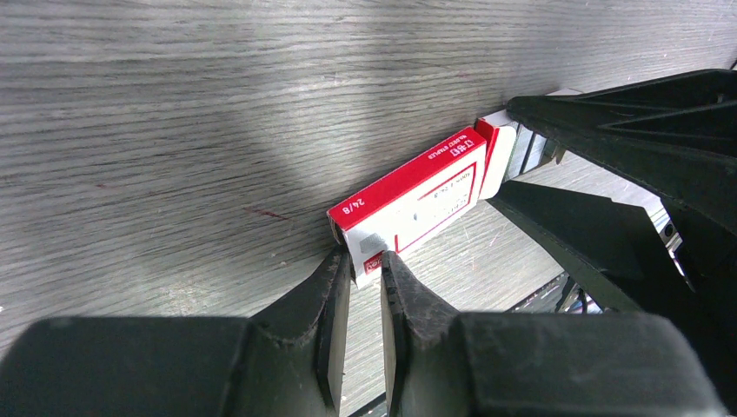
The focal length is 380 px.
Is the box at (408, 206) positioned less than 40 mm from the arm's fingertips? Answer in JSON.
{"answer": true}
